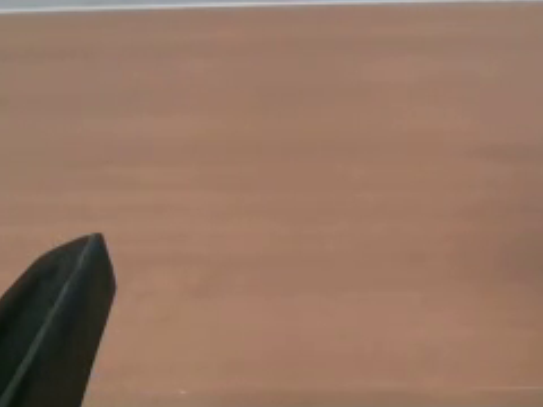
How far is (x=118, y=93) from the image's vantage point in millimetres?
719

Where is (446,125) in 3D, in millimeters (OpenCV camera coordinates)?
(151, -66, 629)

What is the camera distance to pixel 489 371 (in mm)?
393

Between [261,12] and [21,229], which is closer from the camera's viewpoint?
[21,229]

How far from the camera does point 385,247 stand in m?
0.493

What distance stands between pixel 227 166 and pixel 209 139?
0.156 ft

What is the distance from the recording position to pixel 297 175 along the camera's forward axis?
1.894 feet

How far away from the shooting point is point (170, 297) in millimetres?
466

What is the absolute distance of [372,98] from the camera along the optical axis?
0.681 meters

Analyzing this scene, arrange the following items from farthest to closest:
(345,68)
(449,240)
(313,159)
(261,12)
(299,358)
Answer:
(261,12)
(345,68)
(313,159)
(449,240)
(299,358)

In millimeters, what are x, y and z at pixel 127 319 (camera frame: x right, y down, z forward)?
(-86, 71, 450)

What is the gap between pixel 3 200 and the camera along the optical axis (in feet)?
1.892

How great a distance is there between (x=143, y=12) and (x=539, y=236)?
1.882 ft

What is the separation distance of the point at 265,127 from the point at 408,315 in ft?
0.853

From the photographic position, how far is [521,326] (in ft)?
1.383

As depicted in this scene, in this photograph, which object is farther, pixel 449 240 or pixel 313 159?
pixel 313 159

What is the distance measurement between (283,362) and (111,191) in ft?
0.759

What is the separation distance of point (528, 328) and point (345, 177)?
20.1 centimetres

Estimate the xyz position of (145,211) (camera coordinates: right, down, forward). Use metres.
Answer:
(-0.090, 0.007, 0.549)

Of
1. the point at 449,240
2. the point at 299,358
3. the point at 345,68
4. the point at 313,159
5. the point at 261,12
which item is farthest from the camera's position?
the point at 261,12

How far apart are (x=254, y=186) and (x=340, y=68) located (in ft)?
0.726

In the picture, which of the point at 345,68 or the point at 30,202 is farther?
the point at 345,68

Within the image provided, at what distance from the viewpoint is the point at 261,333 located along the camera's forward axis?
432mm
